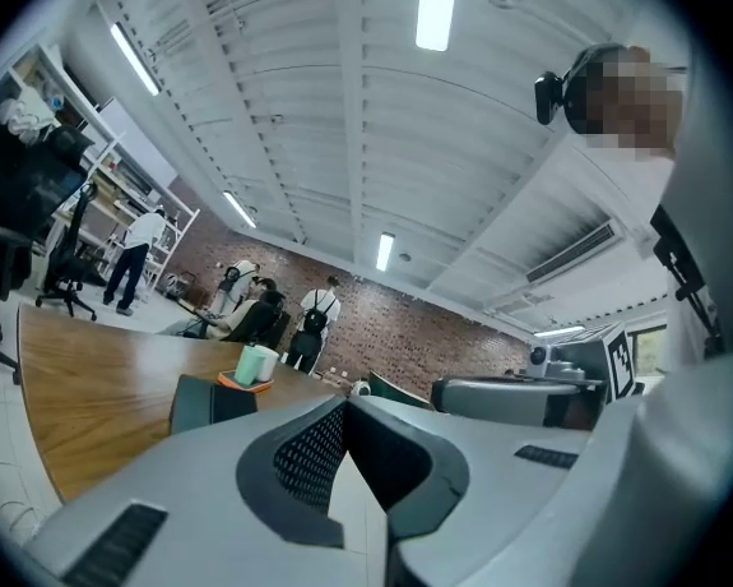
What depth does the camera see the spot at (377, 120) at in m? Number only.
1.42
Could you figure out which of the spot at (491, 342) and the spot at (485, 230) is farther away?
spot at (491, 342)
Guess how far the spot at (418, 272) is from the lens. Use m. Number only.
3.72
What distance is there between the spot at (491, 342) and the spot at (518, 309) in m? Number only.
0.98
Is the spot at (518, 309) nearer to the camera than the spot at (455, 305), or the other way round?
spot at (518, 309)
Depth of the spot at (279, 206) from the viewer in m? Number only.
3.05
